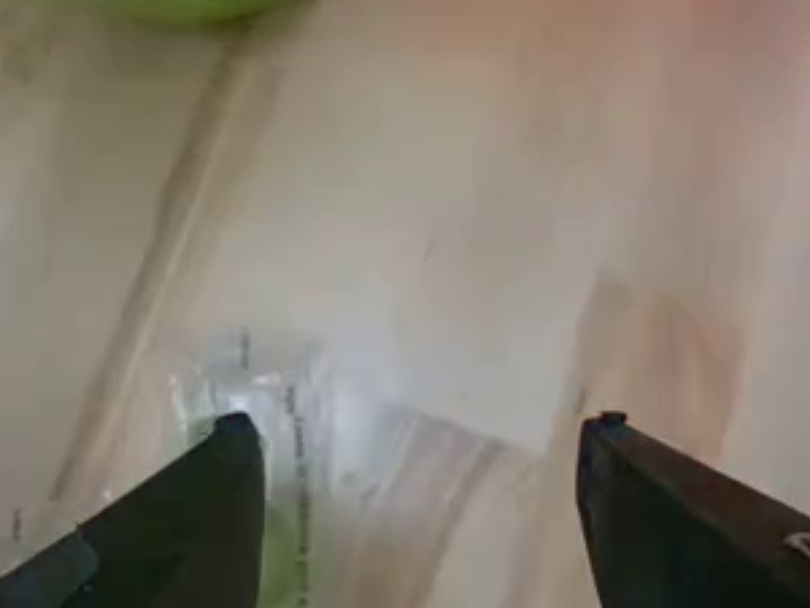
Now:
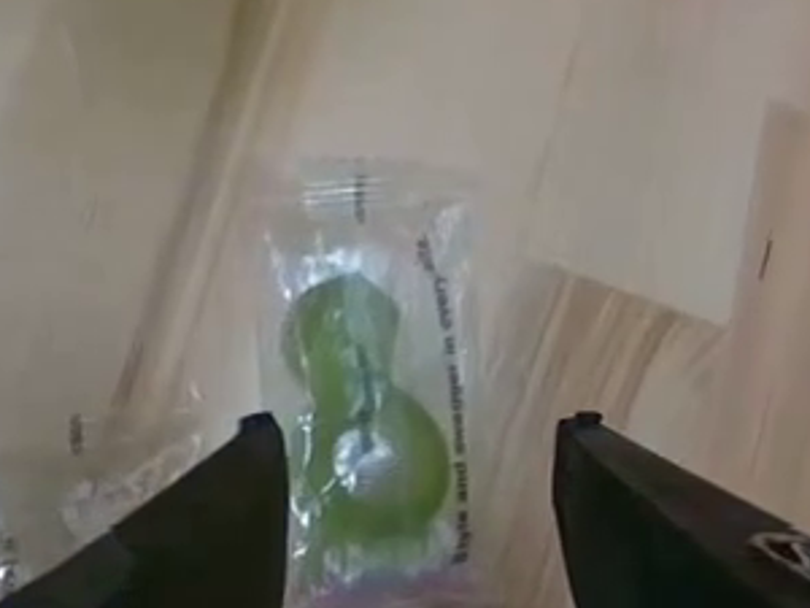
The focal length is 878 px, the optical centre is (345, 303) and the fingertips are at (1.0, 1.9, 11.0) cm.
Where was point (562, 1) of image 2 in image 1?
[427, 194]
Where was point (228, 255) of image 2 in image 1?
[141, 395]
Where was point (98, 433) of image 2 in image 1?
[34, 523]
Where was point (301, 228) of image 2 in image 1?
[198, 374]
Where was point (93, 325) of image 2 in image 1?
[36, 441]
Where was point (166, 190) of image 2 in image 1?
[96, 342]
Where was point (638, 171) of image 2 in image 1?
[478, 331]
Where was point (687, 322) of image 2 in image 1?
[511, 453]
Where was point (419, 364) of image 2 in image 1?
[278, 483]
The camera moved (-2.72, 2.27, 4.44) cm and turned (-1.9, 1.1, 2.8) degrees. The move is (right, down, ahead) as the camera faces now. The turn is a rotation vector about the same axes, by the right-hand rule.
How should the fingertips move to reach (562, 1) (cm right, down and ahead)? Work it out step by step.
In image 1: (427, 194)
Lens distortion: small
Without the rotation = (427, 194) rotated by (1.9, -1.1, -2.8) degrees = (404, 161)
Shift in y = 161 - 1 = 160 px
Pixels from centre = 161 - 303 = -142 px
Depth = (focal length × move down - pixels from centre × move ahead) / shift = (878 × 2.27 - (-142) × 4.44) / 160 = (1993.06 - (-630.48)) / 160 = 2623.54 / 160 = 16.4 cm
Right of the camera = (x - centre x) × depth / focal length = (562 - 345) × 16.4 / 878 = 4.1 cm
Down from the camera = (y - centre y) × depth / focal length = (1 - 303) × 16.4 / 878 = -5.6 cm
Offset = (right, down, depth) - fingertips = (4.1, -5.6, 16.4) - (1.0, 1.9, 11.0) = (3.1, -7.5, 5.4) cm
Is that point where the fingertips would close? no
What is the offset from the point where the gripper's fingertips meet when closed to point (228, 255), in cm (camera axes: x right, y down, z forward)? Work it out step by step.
In image 1: (141, 395)
Lens distortion: small
Without the rotation = (141, 395) rotated by (1.9, -1.1, -2.8) degrees = (128, 376)
Shift in y = 376 - 255 = 121 px
Pixels from centre = 376 - 303 = 73 px
Depth = (focal length × move down - pixels from centre × move ahead) / shift = (878 × 2.27 - 73 × 4.44) / 121 = (1993.06 - 324.12) / 121 = 1668.94 / 121 = 13.8 cm
Right of the camera = (x - centre x) × depth / focal length = (228 - 345) × 13.8 / 878 = -1.8 cm
Down from the camera = (y - centre y) × depth / focal length = (255 - 303) × 13.8 / 878 = -0.8 cm
Offset = (right, down, depth) - fingertips = (-1.8, -0.8, 13.8) - (1.0, 1.9, 11.0) = (-2.8, -2.7, 2.8) cm
Is that point where the fingertips would close? no
